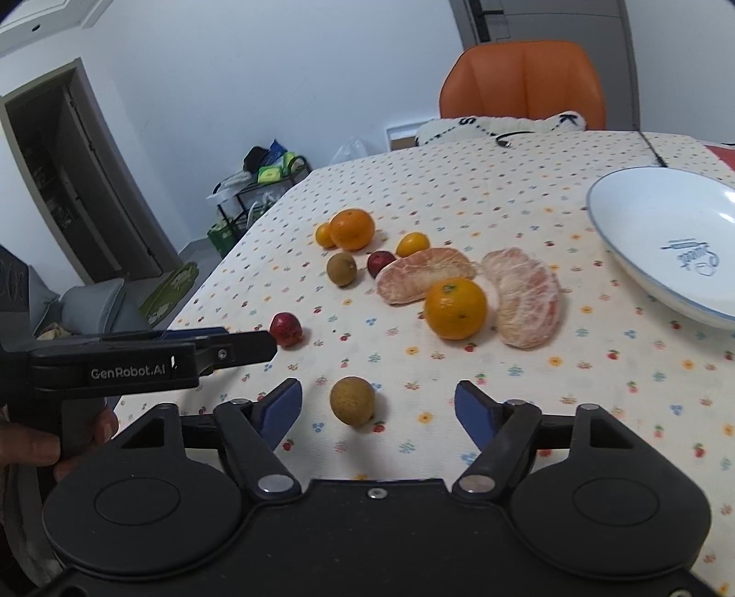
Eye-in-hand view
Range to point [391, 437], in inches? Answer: 6.9 inches.
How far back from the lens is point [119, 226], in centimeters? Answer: 225.9 centimeters.
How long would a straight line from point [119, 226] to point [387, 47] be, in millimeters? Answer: 2504 millimeters.
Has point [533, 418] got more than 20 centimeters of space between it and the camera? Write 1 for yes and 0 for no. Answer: 0
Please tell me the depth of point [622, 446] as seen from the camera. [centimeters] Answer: 6.4 centimeters.
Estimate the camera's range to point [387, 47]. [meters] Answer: 1.353 meters.
